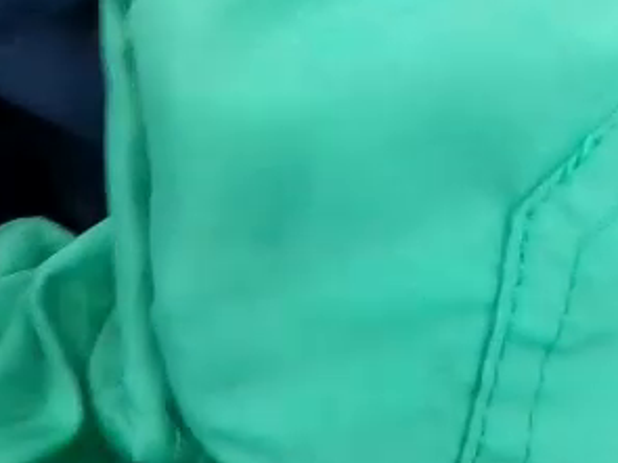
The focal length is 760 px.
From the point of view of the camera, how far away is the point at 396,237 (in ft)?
0.308

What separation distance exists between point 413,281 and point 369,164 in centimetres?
1.6

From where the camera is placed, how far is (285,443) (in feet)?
0.330

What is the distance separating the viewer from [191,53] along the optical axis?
93 mm

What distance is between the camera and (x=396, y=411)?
98mm

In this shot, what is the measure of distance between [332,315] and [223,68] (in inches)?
1.34

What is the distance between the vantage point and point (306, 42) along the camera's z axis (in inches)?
3.62

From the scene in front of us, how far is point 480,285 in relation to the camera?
9.3 cm

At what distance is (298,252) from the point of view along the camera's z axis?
96 millimetres

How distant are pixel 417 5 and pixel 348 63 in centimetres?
1.2

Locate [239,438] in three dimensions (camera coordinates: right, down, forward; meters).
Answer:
(-0.010, 0.028, 0.102)

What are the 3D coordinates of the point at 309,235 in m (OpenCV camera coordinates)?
(0.000, 0.000, 0.095)

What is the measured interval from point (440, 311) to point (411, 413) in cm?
1.5

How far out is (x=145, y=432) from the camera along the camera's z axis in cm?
10.6

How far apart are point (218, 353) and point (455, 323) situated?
32mm

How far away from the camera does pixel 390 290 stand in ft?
0.311

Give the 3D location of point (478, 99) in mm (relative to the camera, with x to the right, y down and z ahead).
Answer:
(20, -16, 90)
